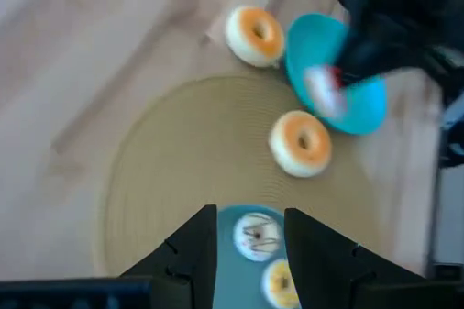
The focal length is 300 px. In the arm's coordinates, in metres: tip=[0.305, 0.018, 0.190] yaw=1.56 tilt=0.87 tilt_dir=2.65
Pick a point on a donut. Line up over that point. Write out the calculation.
Donut: pixel (300, 142)
Spot straight below the gripper: (140, 261)
Gap right in the picture: about 0.173 m
Gap up in the picture: about 0.146 m
Picture right, in the arm's axes = (cos(yaw), sin(yaw)) = (cos(1.56), sin(1.56)) = (0.011, 1.000)
Picture up, in the arm's axes = (-sin(yaw), cos(yaw)) = (-1.000, 0.011)
Move = gap right * picture right + gap up * picture up = 0.173 * (0.011, 1.000) + 0.146 * (-1.000, 0.011) = (-0.144, 0.175) m
Target = tip + move = (0.305, 0.018) + (-0.144, 0.175) = (0.161, 0.193) m
Distance to move = sqrt((-0.144)^2 + 0.175^2) = 0.227 m
Lined up to begin with (within 0.02 m)? 0.227 >= 0.02, so no
